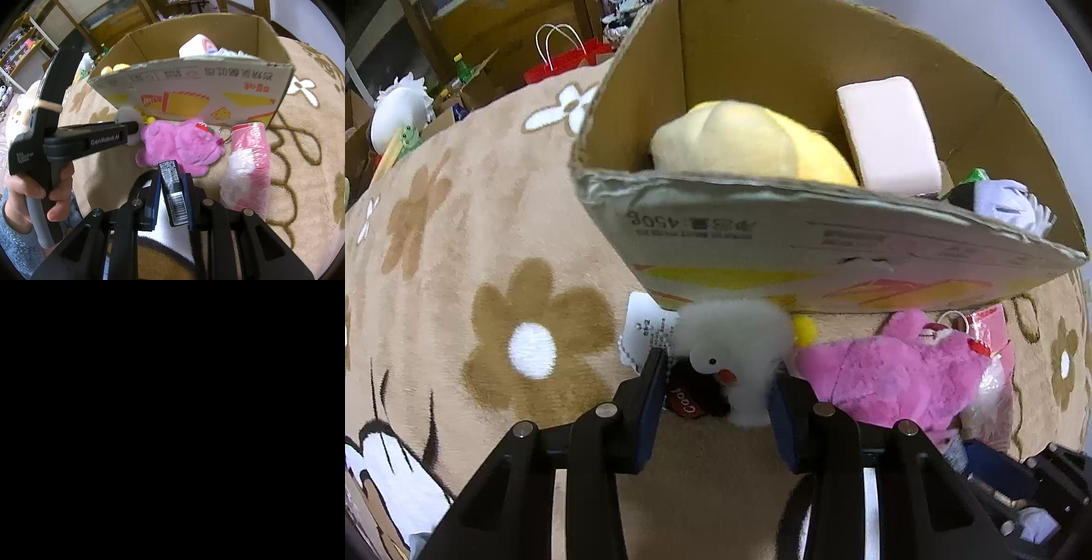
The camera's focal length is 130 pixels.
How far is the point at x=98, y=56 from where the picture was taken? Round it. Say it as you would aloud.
Ninety-two centimetres.

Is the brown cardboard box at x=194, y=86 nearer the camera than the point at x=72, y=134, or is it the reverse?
The point at x=72, y=134.

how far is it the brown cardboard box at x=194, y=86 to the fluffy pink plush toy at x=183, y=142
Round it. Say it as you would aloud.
Six centimetres.

